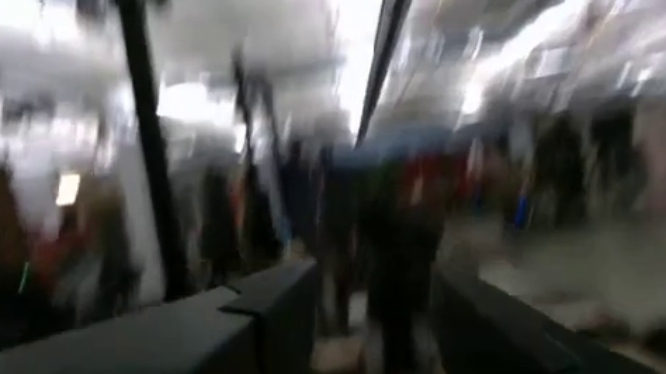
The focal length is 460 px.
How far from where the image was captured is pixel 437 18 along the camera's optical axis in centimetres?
332.6

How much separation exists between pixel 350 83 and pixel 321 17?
595mm

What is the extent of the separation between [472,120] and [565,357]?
3844 mm

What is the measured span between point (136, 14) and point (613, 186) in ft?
12.934

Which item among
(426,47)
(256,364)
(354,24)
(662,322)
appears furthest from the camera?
(426,47)

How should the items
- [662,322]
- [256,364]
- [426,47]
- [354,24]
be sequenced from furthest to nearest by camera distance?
1. [426,47]
2. [354,24]
3. [662,322]
4. [256,364]

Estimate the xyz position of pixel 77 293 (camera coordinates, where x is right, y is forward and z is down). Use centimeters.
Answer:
(-160.8, 288.4, 67.0)

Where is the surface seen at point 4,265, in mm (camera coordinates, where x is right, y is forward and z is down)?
(-1830, 2552, 436)

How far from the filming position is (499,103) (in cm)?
370.5

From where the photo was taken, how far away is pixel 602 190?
12.310 feet

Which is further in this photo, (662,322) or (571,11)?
(571,11)

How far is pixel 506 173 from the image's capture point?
3737 millimetres

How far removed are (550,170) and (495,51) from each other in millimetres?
1076

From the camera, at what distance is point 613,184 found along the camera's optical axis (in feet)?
12.149

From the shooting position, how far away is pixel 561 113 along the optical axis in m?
3.766

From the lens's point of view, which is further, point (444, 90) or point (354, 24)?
point (444, 90)

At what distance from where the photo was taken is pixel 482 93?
3.688 meters

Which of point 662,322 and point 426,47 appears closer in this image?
point 662,322

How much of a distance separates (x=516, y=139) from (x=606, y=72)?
0.814 metres

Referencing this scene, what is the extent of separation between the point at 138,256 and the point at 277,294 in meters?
3.279

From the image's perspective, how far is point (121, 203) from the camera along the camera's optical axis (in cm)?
310.0

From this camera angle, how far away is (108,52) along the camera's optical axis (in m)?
2.935

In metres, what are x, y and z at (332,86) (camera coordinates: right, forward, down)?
(-0.004, 3.441, -0.745)
